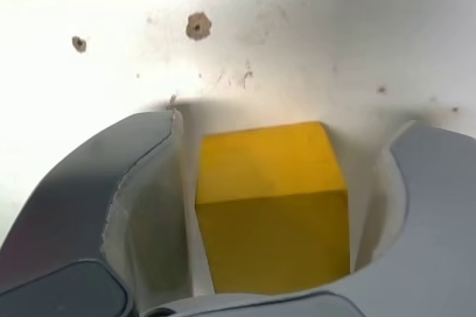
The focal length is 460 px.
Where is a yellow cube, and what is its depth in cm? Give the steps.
Pixel: (271, 201)
Edge pixels: (198, 220), (346, 201)
Span in the image = √((346 - 198)² + (220 - 201)²) = 149 px
Real span ≈ 3.9 cm
Depth = focal length × real span / span in the image = 460 × 3.9 / 149 = 12.0 cm
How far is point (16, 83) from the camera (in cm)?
15.5
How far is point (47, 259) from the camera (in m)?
0.08
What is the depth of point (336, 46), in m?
0.14
